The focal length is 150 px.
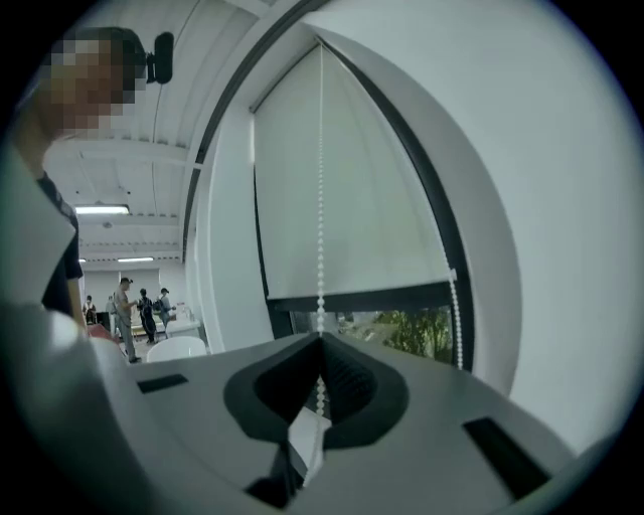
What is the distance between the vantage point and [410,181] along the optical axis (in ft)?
0.99

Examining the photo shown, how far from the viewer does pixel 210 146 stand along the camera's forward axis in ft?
3.75

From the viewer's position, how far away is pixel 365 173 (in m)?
0.37

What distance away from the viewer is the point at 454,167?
22.7 cm

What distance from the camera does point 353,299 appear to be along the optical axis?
453mm

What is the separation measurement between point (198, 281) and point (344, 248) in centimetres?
144.1

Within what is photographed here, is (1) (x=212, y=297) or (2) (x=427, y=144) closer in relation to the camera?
(2) (x=427, y=144)

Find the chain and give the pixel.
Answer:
(320,251)

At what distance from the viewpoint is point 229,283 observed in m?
0.62

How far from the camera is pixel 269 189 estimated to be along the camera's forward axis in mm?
682

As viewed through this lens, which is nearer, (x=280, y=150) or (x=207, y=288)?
(x=280, y=150)

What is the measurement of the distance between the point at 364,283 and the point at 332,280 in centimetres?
10.5

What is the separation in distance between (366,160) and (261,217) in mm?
575

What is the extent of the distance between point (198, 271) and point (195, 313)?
5.408ft

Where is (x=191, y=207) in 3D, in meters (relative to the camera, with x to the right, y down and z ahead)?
(-2.420, -0.933, 2.167)

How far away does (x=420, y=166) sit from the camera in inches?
10.92

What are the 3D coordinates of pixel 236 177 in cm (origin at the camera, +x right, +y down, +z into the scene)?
(-49.5, -46.1, 73.0)

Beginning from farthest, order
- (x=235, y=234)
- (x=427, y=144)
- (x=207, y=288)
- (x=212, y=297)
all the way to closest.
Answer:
(x=207, y=288) → (x=235, y=234) → (x=212, y=297) → (x=427, y=144)
